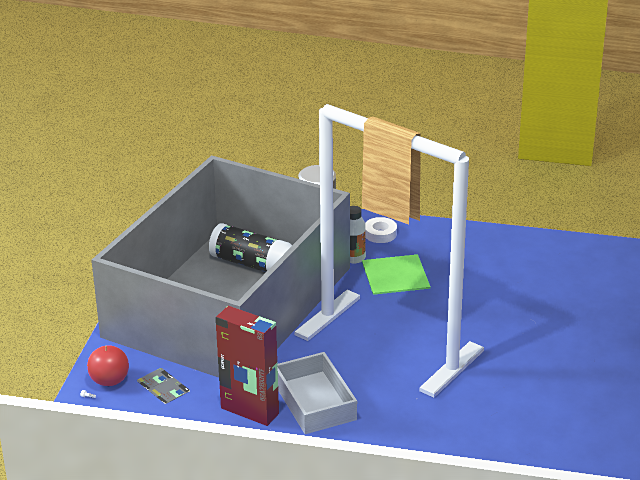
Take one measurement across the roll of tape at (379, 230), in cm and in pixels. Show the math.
Real size ≈ 5.9 cm
Edge pixels: (366, 230), (396, 230)
Apparent size = 396 − 366 = 30 px
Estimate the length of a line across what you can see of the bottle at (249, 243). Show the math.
Real size ≈ 6.2 cm
Edge pixels: (244, 264), (253, 232)
Apparent size = √((253 − 244)² + (264 − 232)²) = 33 px
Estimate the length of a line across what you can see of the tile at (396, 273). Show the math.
Real size ≈ 11.2 cm
Edge pixels: (367, 277), (424, 271)
Apparent size = √((424 − 367)² + (277 − 271)²) = 57 px
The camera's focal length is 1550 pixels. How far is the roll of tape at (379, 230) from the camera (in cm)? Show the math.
Depth = focal length × real size / apparent size = 1550 × 5.9 / 30 = 304.8 cm
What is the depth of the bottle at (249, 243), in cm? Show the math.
Depth = focal length × real size / apparent size = 1550 × 6.2 / 33 = 291.2 cm
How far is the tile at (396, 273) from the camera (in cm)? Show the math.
Depth = focal length × real size / apparent size = 1550 × 11.2 / 57 = 304.6 cm
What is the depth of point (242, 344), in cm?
251.5
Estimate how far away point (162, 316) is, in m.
2.683
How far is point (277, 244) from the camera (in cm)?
291.3
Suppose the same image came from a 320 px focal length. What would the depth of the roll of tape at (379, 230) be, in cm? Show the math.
Depth = focal length × real size / apparent size = 320 × 5.9 / 30 = 62.9 cm
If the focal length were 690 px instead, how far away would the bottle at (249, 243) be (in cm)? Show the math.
Depth = focal length × real size / apparent size = 690 × 6.2 / 33 = 129.6 cm
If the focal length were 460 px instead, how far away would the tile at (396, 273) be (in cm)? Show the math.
Depth = focal length × real size / apparent size = 460 × 11.2 / 57 = 90.4 cm
